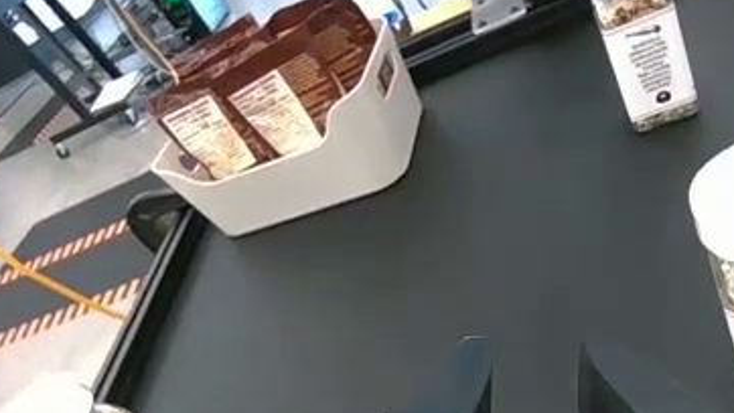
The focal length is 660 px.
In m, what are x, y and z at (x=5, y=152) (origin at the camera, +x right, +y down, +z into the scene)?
(-2.671, -0.382, 5.469)

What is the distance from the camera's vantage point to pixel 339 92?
0.494m

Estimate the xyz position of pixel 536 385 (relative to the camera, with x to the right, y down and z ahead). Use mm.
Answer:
(81, 86, 300)

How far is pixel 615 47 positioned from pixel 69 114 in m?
5.381

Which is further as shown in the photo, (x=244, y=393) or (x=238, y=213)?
(x=238, y=213)

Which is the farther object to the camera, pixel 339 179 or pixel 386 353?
pixel 339 179

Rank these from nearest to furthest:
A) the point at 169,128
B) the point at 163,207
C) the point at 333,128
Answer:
the point at 333,128 → the point at 169,128 → the point at 163,207

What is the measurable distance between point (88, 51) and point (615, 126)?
4.881 meters

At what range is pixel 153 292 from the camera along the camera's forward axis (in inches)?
21.26

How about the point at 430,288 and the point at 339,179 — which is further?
the point at 339,179

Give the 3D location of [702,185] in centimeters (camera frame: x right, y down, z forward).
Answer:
(10.6, -0.7, 19.5)

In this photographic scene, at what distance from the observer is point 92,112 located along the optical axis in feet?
14.678

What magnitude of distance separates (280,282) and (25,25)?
4.983 metres

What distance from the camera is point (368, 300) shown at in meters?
0.418

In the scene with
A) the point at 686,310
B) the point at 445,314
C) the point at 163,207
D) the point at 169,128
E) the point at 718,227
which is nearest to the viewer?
the point at 718,227

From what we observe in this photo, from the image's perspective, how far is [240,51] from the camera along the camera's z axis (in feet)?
1.708

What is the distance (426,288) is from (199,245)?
270 mm

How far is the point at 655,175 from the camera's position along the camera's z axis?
1.198 ft

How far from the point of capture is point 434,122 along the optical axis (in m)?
0.551

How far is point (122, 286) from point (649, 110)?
2646 millimetres

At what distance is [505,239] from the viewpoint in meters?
0.393

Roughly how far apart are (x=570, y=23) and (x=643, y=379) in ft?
1.743

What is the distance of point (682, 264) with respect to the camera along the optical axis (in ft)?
1.007
